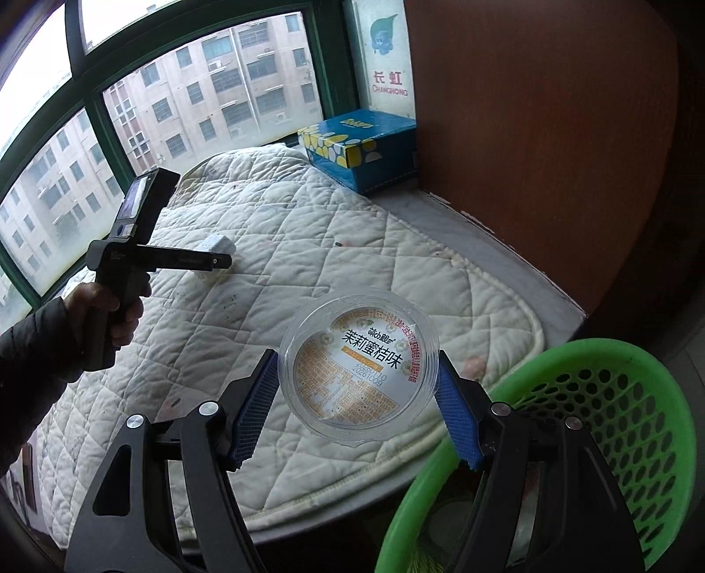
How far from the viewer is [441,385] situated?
0.102m

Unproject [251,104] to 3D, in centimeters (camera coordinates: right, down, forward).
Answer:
(-27.7, -48.3, 57.3)

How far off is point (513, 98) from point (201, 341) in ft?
1.301

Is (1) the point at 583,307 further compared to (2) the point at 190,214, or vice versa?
(2) the point at 190,214

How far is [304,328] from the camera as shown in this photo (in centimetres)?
13.1

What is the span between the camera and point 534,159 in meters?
0.190

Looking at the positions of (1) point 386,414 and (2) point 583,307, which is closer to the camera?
(1) point 386,414

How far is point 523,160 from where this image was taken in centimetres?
20.2

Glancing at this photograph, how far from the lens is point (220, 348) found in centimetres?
24.9

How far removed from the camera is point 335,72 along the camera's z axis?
56.5 centimetres

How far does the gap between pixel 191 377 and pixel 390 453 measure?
0.204m

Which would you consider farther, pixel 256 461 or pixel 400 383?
pixel 256 461

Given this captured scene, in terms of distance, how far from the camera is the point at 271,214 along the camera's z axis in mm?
399

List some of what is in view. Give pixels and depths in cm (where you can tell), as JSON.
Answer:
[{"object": "foam block", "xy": [216, 247]}, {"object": "shoebox", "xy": [357, 152], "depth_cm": 34.2}, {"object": "green basket", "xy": [617, 441]}, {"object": "clear plastic cup", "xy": [359, 366]}, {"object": "brown wooden panel", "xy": [551, 154], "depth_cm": 17.0}]

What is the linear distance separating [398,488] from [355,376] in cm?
11.9

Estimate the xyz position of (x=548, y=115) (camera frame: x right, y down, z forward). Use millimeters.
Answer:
(162, -142, 149)

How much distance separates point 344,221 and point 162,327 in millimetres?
280

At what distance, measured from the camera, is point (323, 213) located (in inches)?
14.56
